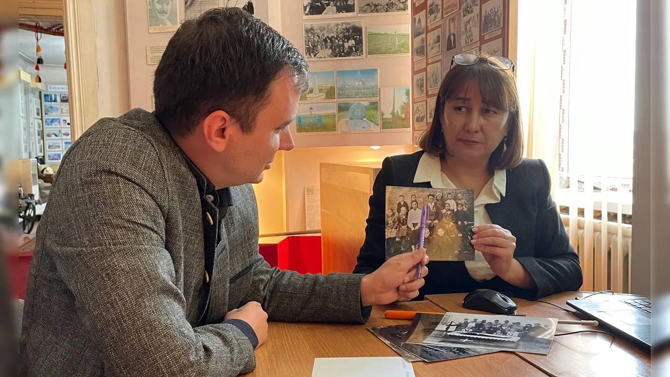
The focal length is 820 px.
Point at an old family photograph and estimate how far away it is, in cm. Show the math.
Pixel: (484, 331)
Endpoints: (410, 329), (553, 334)
Size in the image = √((553 − 410)² + (334 − 329)²) = 143 px
Physical size ≈ 23.3 cm
Depth = focal length × physical size ÷ size in the image = 820 × 23.3 ÷ 143 = 133.6 cm
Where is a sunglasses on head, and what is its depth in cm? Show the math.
Pixel: (478, 59)
Endpoints: (452, 58), (513, 63)
Size in the image = √((513 − 452)² + (63 − 58)²) = 61 px
Physical size ≈ 13.0 cm
Depth = focal length × physical size ÷ size in the image = 820 × 13.0 ÷ 61 = 174.8 cm
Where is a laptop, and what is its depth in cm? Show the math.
Pixel: (620, 316)
Endpoints: (568, 300), (650, 326)
Size in the image = √((650 − 568)² + (326 − 300)²) = 86 px
Physical size ≈ 14.4 cm
Depth = focal length × physical size ÷ size in the image = 820 × 14.4 ÷ 86 = 137.3 cm
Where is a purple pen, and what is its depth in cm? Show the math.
Pixel: (421, 235)
Endpoints: (417, 279), (425, 205)
Size in the image = √((425 − 417)² + (279 − 205)²) = 74 px
Physical size ≈ 14.0 cm
Depth = focal length × physical size ÷ size in the image = 820 × 14.0 ÷ 74 = 155.1 cm
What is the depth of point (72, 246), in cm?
113.0
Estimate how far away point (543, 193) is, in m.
1.747
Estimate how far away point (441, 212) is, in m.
1.540
